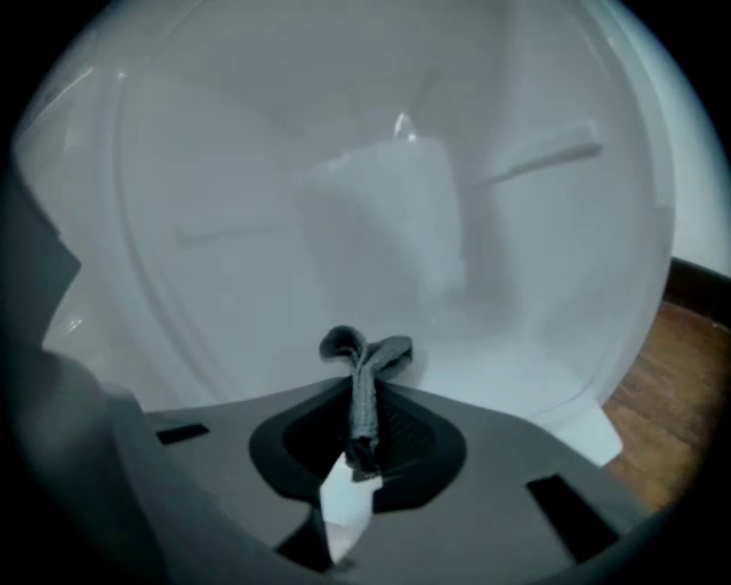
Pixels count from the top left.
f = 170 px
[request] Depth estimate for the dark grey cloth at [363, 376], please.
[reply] 0.081 m
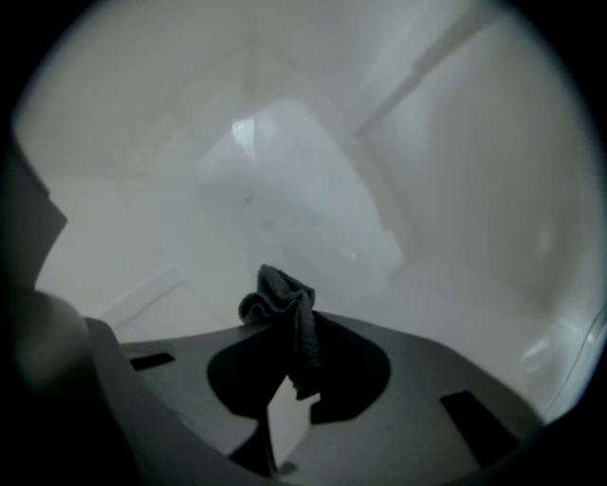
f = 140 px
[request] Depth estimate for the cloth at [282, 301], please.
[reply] 0.088 m
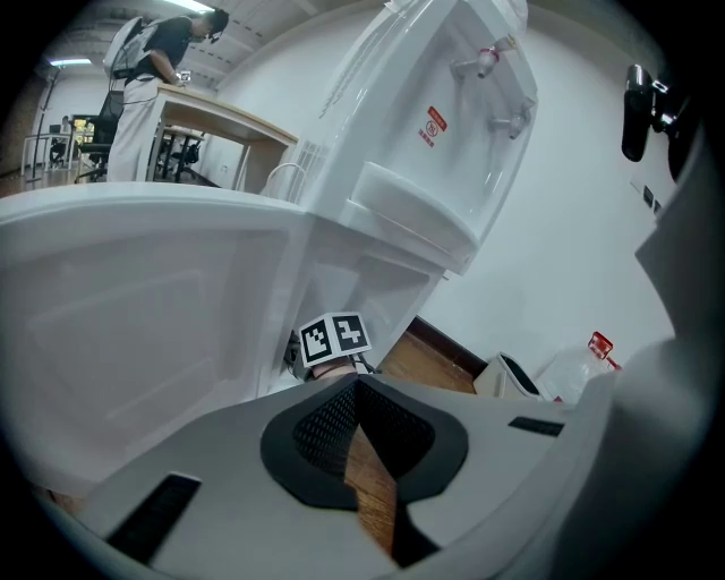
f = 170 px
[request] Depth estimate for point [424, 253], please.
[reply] 0.195 m
